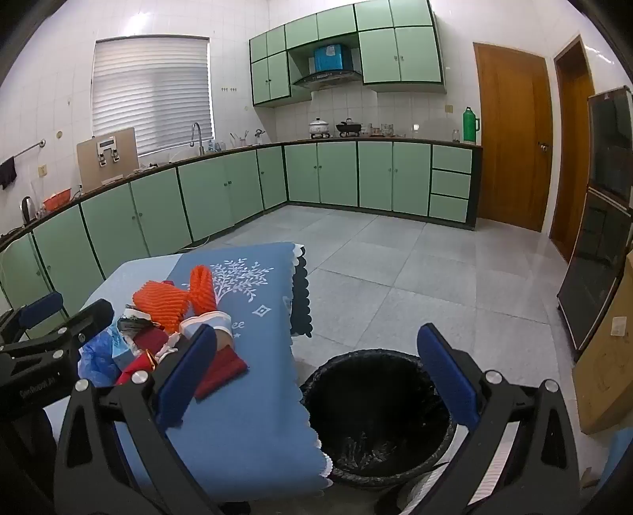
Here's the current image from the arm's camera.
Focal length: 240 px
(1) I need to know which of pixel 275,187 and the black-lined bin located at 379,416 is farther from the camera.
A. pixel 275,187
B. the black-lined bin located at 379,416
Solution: A
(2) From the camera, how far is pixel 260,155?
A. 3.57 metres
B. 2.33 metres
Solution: B
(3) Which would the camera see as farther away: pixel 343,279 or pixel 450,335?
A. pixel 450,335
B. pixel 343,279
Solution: B
